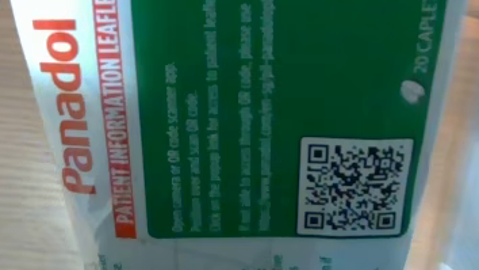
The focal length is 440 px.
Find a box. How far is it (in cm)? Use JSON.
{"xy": [240, 27], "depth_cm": 5.1}
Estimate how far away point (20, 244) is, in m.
0.220
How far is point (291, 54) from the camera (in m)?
0.052
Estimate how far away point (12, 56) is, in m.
0.200
